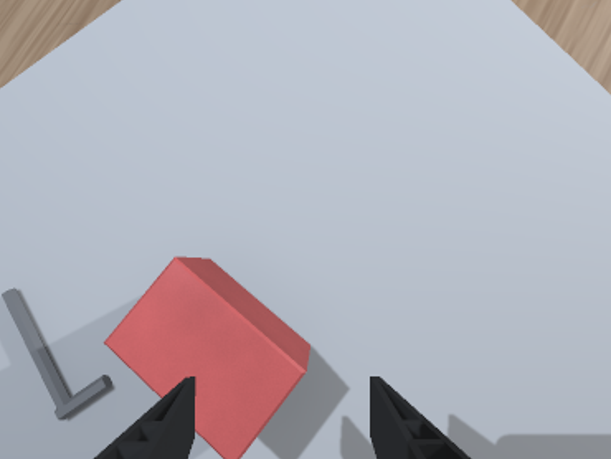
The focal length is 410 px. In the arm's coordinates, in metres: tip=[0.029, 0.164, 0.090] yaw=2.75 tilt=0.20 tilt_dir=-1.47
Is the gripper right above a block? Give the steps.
Block: at (212, 350)
Going straight down, the gripper lands at: (304, 331)
Offset right in the picture ≈ -0.038 m
Offset up in the picture ≈ 0.001 m
Picture right, in the arm's axes = (cos(yaw), sin(yaw)) = (cos(2.75), sin(2.75)) = (-0.924, 0.382)
Picture up, in the arm's axes = (-sin(yaw), cos(yaw)) = (-0.382, -0.924)
Move = offset right * picture right + offset up * picture up = -0.038 * (-0.924, 0.382) + 0.001 * (-0.382, -0.924) = (0.035, -0.015) m
Target = tip + move = (0.029, 0.164) + (0.035, -0.015) = (0.064, 0.149) m
Length of the move = sqrt(0.035^2 + (-0.015)^2) = 0.038 m
Lined up (within 0.02 m)? 0.038 >= 0.02, so no
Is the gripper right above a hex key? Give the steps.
Hex key: at (48, 365)
Going straight down, the gripper lands at: (304, 331)
Offset right in the picture ≈ -0.152 m
Offset up in the picture ≈ -0.022 m
Picture right, in the arm's axes = (cos(yaw), sin(yaw)) = (cos(2.75), sin(2.75)) = (-0.924, 0.382)
Picture up, in the arm's axes = (-sin(yaw), cos(yaw)) = (-0.382, -0.924)
Move = offset right * picture right + offset up * picture up = -0.152 * (-0.924, 0.382) + (-0.022) * (-0.382, -0.924) = (0.149, -0.038) m
Target = tip + move = (0.029, 0.164) + (0.149, -0.038) = (0.178, 0.126) m
Length of the move = sqrt(0.149^2 + (-0.038)^2) = 0.154 m
Lined up (within 0.02 m)? 0.154 >= 0.02, so no
